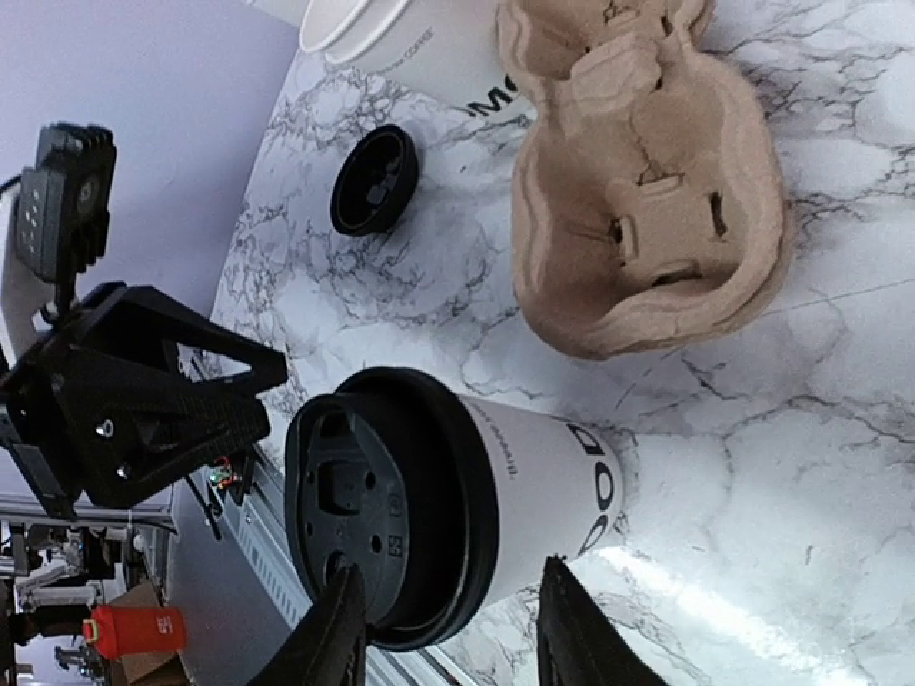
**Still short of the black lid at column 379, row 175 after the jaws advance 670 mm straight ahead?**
no

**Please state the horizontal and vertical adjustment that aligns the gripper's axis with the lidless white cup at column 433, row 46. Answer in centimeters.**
Shift 0.6 cm to the left and 12.3 cm up.

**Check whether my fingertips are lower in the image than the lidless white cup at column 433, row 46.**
Yes.

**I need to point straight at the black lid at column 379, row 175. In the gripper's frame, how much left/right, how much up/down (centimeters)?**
To center the black lid at column 379, row 175 on the tool axis, the gripper moves 5.1 cm to the left and 4.1 cm up.

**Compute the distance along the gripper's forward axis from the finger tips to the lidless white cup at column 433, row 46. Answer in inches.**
7.5 in more.

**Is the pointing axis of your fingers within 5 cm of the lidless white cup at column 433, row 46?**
no

